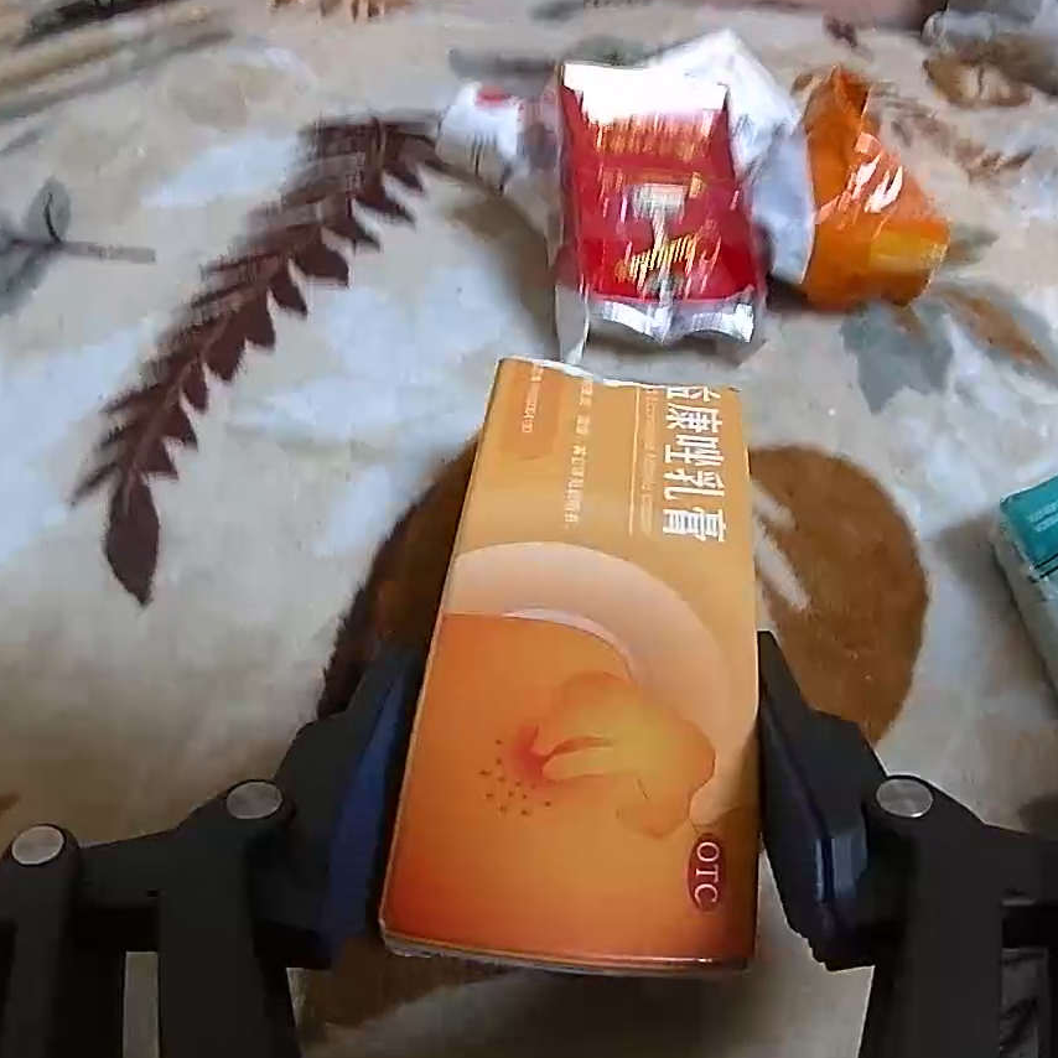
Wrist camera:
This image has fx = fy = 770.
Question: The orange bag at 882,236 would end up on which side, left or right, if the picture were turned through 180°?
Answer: left

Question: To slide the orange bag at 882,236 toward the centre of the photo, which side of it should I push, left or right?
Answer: right

